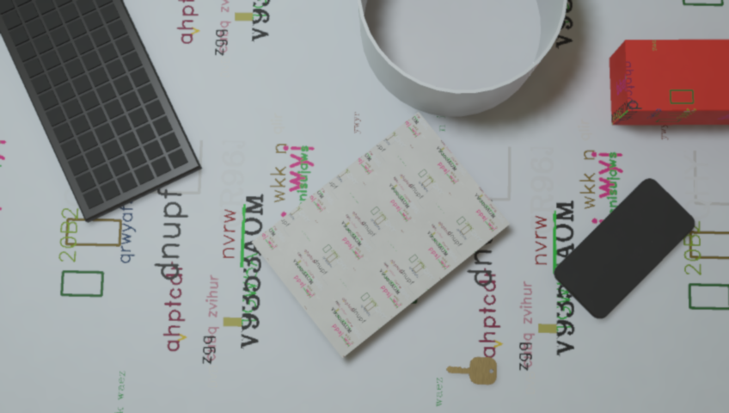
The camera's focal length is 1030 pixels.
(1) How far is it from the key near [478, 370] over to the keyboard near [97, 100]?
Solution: 47.9 centimetres
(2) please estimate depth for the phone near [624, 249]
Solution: 105.1 centimetres
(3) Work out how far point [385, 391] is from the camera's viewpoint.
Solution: 104.0 centimetres
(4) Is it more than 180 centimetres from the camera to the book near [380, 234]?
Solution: No
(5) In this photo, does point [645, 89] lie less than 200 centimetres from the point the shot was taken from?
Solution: Yes
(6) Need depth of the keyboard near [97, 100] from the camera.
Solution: 106.1 centimetres
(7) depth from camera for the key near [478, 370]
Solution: 104.0 centimetres
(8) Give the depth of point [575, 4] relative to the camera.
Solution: 109.3 centimetres
